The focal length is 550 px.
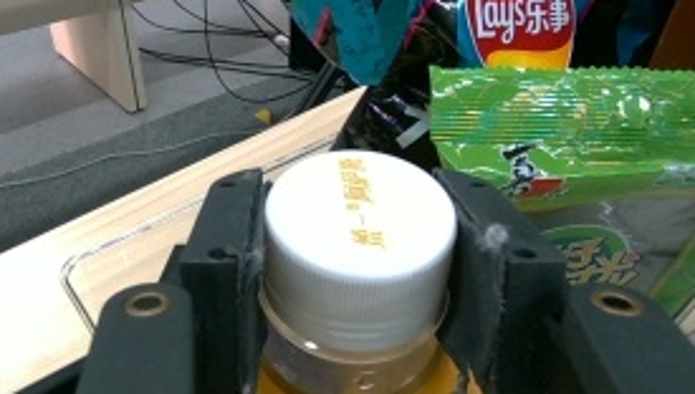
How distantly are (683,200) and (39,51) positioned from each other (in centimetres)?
206.9

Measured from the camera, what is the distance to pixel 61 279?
285mm

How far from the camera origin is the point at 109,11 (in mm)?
1362

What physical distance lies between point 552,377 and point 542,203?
10.6 cm

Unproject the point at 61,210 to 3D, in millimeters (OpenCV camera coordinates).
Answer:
(-667, 33, 1235)

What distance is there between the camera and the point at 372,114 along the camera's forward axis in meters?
0.203

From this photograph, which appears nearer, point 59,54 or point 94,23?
point 94,23

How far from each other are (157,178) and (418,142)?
1.254 m

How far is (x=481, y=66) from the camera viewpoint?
17.9cm

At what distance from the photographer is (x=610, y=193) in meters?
0.171

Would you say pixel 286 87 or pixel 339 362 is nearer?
pixel 339 362

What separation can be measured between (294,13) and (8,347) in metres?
0.207

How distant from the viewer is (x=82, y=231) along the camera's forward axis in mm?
314

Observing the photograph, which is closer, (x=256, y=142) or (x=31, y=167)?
(x=256, y=142)

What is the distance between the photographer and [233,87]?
67.78 inches

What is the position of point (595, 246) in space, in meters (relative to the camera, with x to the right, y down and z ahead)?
(0.084, 0.017, 0.195)

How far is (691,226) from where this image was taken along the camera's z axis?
0.190 m

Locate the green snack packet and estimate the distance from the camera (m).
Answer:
[640,188], 0.171 m
